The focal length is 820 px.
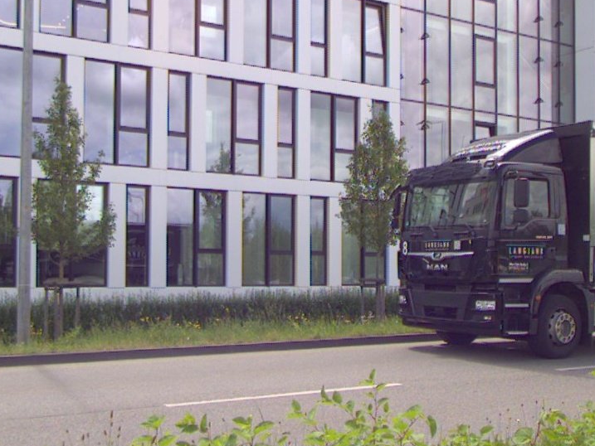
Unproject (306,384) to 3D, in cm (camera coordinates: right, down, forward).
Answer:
(9, 172, 901)

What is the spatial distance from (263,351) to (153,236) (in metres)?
13.9

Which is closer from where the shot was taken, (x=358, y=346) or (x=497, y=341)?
(x=358, y=346)

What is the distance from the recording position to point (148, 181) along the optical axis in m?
24.8

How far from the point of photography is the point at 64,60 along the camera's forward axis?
76.9 feet

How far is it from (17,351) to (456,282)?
6.78m

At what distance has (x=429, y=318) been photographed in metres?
13.8

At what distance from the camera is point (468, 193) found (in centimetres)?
1444

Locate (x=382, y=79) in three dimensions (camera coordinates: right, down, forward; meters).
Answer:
(3.10, -5.08, 30.52)

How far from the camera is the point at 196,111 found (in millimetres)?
25828

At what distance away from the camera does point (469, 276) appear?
12.6 metres

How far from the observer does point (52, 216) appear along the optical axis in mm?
18252

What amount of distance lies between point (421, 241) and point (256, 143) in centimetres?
1441

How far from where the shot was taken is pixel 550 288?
12333 millimetres

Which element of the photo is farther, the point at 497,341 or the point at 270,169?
the point at 270,169

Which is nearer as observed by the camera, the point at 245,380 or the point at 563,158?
the point at 245,380

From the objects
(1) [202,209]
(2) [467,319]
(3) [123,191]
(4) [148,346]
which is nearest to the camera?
(4) [148,346]

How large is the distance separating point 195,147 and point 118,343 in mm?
14888

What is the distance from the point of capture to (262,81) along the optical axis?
2730 centimetres

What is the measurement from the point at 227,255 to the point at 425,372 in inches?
658

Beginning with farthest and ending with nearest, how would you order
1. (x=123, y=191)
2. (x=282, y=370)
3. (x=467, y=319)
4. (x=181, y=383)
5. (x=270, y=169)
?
(x=270, y=169), (x=123, y=191), (x=467, y=319), (x=282, y=370), (x=181, y=383)

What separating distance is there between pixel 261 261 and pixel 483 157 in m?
15.1

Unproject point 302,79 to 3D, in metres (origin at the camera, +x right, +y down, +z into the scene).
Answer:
(0.14, -4.69, 28.17)
